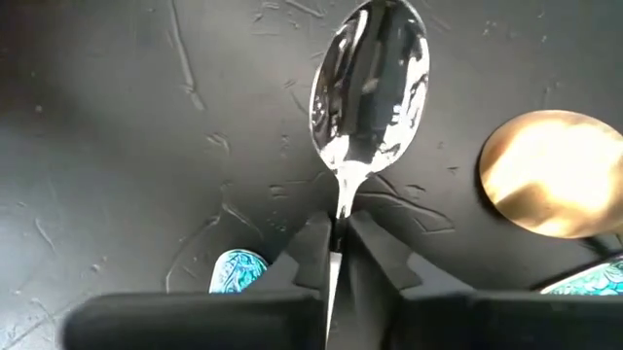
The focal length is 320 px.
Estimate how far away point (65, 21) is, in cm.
11.6
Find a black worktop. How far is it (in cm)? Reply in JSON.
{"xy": [116, 126], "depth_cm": 11.6}
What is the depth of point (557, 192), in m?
0.10
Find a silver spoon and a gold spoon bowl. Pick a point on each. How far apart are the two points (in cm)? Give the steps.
Silver spoon: pixel (370, 83), depth ≈ 8.8 cm
Gold spoon bowl: pixel (550, 174), depth ≈ 9.9 cm
Gap across the image ≈ 6.4 cm
Depth gap = 9.9 − 8.8 = 1.1 cm
Total distance = √(gap across the image² + depth gap²) = √(6.4² + 1.1²) = 6.5 cm
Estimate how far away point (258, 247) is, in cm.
11.2
